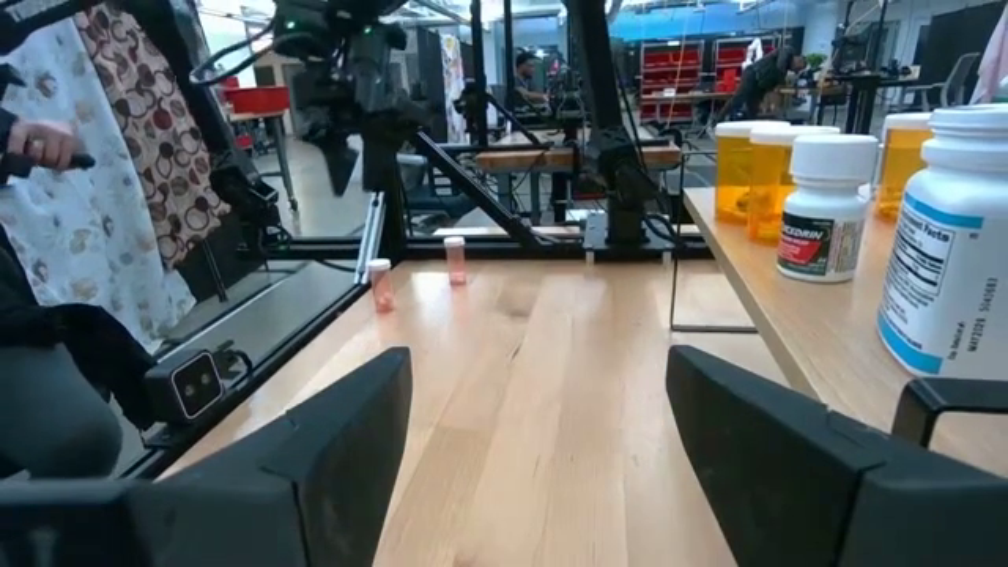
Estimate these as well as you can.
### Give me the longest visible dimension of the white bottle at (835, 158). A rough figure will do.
0.07 metres

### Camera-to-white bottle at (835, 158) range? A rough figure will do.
0.23 metres

